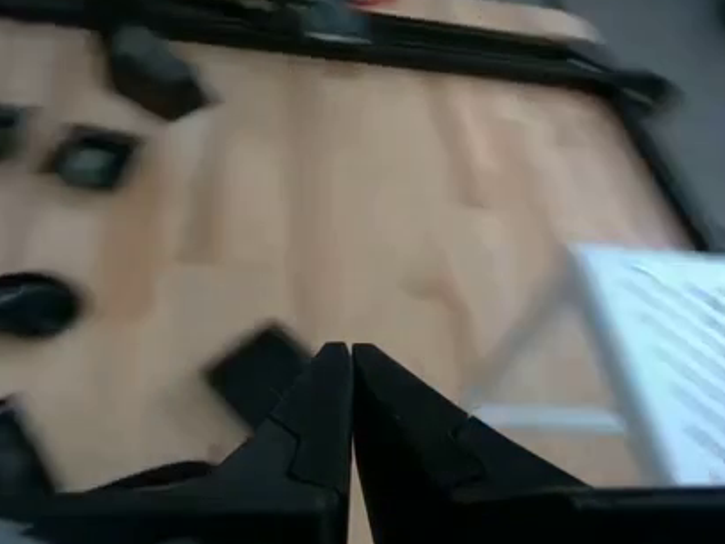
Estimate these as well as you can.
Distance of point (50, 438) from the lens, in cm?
29.8 cm
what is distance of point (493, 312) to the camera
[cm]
43.1 cm
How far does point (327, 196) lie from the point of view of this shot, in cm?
46.6 cm
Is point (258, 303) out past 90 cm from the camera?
No
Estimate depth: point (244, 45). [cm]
56.9 cm
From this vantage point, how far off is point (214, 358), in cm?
35.1 cm
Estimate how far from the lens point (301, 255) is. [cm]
42.1 cm
